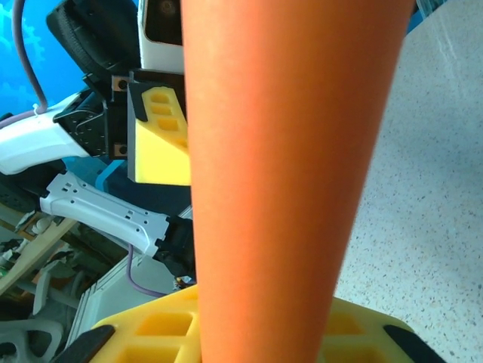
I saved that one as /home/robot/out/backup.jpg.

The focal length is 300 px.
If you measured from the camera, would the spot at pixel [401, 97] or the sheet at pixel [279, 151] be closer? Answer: The spot at pixel [401, 97] and the sheet at pixel [279, 151] differ in depth, and the closer of them is the sheet at pixel [279, 151].
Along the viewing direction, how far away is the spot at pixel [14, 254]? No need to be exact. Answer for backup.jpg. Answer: The camera sees the spot at pixel [14, 254] at a depth of 2.08 m.
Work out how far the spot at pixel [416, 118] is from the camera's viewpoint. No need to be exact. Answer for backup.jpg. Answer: The range from the camera to the spot at pixel [416, 118] is 0.51 m.
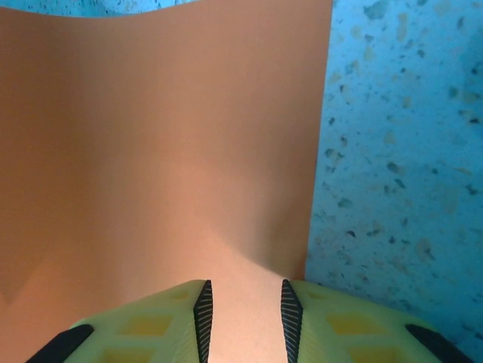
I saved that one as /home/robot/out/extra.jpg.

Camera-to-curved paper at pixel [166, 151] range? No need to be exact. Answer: The curved paper at pixel [166, 151] lies at roughly 0.11 m from the camera.
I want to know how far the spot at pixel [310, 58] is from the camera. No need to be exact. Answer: From the look of it, the spot at pixel [310, 58] is 0.07 m from the camera.
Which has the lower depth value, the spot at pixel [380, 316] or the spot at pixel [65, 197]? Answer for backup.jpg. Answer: Looking at the spot at pixel [380, 316] and the spot at pixel [65, 197], the camera sits closer to the spot at pixel [380, 316].
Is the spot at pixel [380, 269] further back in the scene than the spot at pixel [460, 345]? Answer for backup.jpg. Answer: Yep.
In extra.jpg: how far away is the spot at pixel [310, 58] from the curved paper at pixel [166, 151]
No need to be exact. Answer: The segment joining the curved paper at pixel [166, 151] and the spot at pixel [310, 58] has a length of 0.06 m.
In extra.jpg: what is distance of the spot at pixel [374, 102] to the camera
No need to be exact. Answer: The spot at pixel [374, 102] sits 0.06 m from the camera.
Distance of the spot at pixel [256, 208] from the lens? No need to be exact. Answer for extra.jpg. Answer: Seen from the camera, the spot at pixel [256, 208] lies at a depth of 0.09 m.
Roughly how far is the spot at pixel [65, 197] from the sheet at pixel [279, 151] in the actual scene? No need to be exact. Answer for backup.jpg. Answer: The distance of the spot at pixel [65, 197] from the sheet at pixel [279, 151] is about 0.50 m.
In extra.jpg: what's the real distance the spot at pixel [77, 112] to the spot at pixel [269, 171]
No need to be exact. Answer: The estimated distance from the spot at pixel [269, 171] to the spot at pixel [77, 112] is 0.10 m.
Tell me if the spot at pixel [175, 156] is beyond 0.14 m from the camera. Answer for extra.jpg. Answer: Nope.
